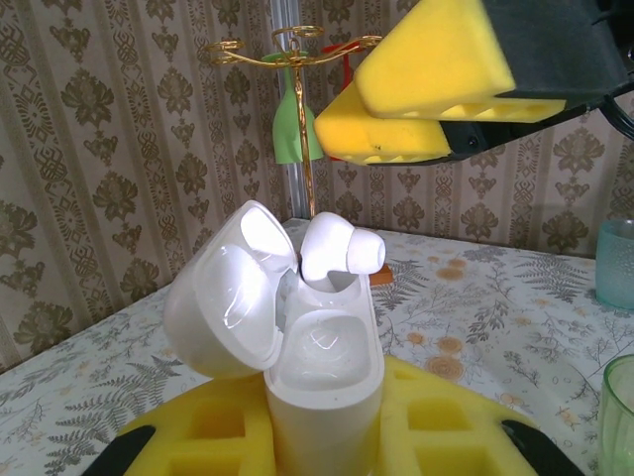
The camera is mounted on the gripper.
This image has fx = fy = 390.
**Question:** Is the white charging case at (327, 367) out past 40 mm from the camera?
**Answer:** yes

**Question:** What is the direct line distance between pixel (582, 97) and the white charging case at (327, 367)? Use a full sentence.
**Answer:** The 3D distance between pixel (582, 97) and the white charging case at (327, 367) comes to 101 mm.

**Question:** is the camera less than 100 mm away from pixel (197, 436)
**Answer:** yes

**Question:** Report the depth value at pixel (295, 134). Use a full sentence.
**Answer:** The scene depth at pixel (295, 134) is 618 mm.

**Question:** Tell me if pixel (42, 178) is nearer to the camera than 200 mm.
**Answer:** no

